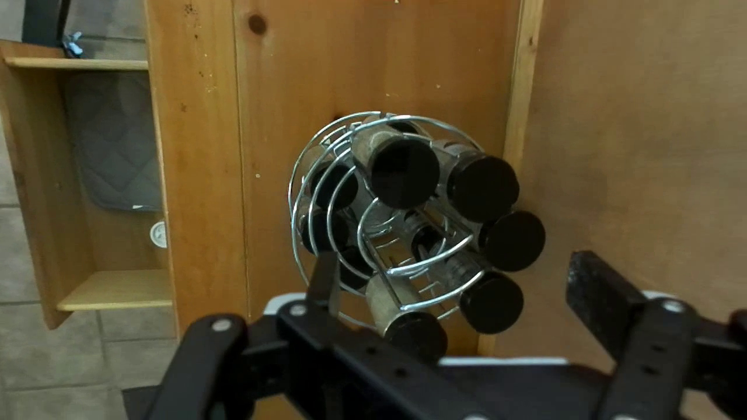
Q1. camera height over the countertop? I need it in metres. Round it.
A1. 0.47 meters

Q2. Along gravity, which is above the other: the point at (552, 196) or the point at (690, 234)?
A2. the point at (690, 234)

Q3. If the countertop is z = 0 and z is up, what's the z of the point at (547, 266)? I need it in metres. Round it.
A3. 0.11 meters

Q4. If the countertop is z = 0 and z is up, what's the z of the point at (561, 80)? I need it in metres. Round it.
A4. 0.09 meters

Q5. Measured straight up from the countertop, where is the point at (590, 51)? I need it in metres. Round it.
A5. 0.12 meters

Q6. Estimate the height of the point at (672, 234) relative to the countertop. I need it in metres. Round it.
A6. 0.23 meters

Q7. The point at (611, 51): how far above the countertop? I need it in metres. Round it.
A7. 0.14 meters

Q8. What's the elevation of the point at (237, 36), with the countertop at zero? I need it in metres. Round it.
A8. 0.00 meters

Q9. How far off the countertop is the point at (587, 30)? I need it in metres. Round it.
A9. 0.11 meters

